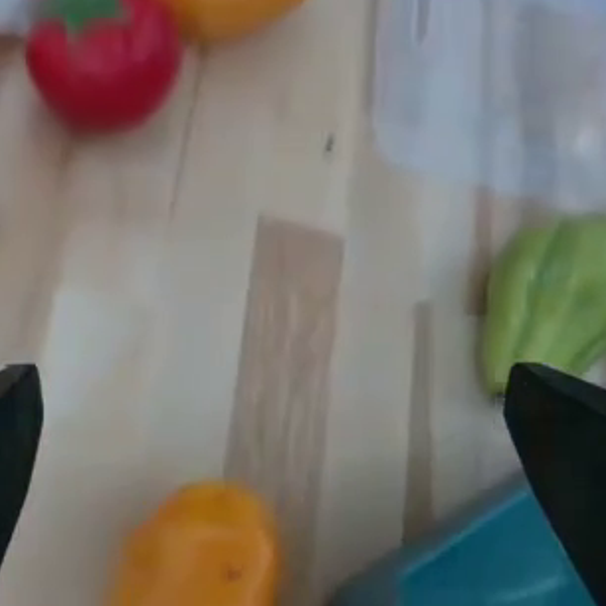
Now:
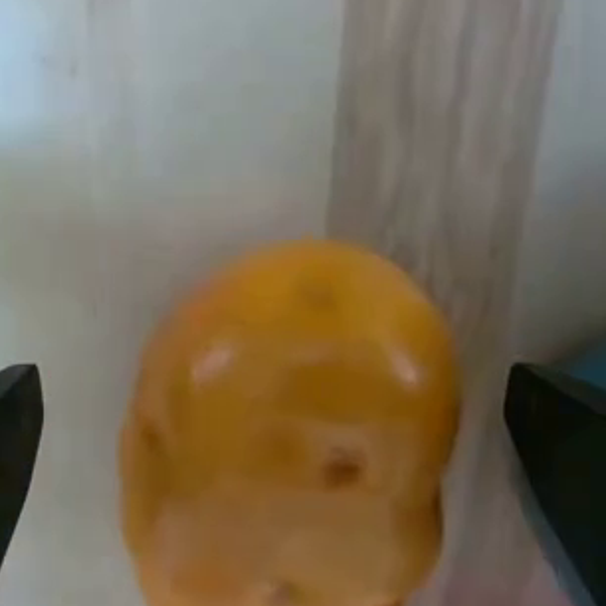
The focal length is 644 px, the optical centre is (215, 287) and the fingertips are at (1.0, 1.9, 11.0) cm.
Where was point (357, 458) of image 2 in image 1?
[240, 567]
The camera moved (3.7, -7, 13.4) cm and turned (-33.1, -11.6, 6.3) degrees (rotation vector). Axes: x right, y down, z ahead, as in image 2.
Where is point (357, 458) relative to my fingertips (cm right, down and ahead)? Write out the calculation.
Match in image 1: (240, 567)
Lens distortion: small
Without the rotation = (240, 567) rotated by (33.1, 11.6, -6.3) degrees = (380, 168)
Shift in y = 168 - 458 = -290 px
Pixels from centre = 168 - 287 = -119 px
Depth = (focal length * move down - pixels from centre * move ahead) / shift = (644 * (-7) - (-119) * 13.4) / (-290) = (-4508 - (-1594.6)) / (-290) = -2913.4 / (-290) = 10.0 cm
Right of the camera = (x - centre x) * depth / focal length = (357 - 215) * 10.0 / 644 = 2.2 cm
Down from the camera = (y - centre y) * depth / focal length = (458 - 287) * 10.0 / 644 = 2.7 cm
From the fingertips = (right, down, depth) - fingertips = (2.2, 2.7, 10.0) - (1.0, 1.9, 11.0) = (1.2, 0.8, -1.0) cm
Between the fingers? yes
